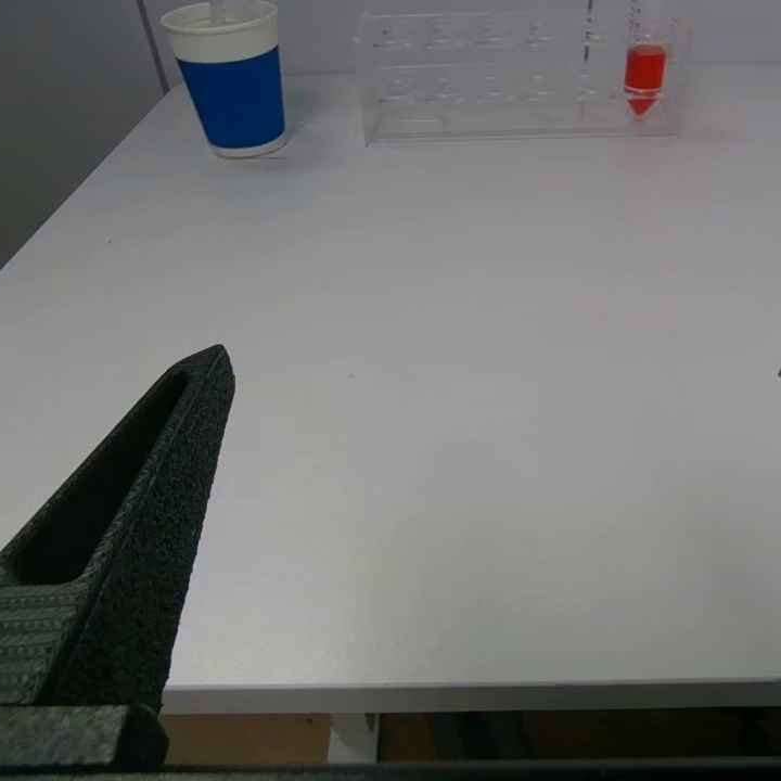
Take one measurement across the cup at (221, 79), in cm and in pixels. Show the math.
Physical size ~ 6.5 cm
Opposite edges: (187, 82), (280, 75)
Size in pixels = sqrt((280 - 187)**2 + (82 - 75)**2) = 93 px
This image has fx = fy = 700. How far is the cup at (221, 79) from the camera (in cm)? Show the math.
Distance from the camera = focal length * physical size / size in pixels = 700 * 6.5 / 93 = 48.9 cm
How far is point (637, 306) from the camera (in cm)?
36.7
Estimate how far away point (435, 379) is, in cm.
32.9
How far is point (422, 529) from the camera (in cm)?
26.5
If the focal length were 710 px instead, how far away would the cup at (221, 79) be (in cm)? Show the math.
Distance from the camera = focal length * physical size / size in pixels = 710 * 6.5 / 93 = 49.6 cm
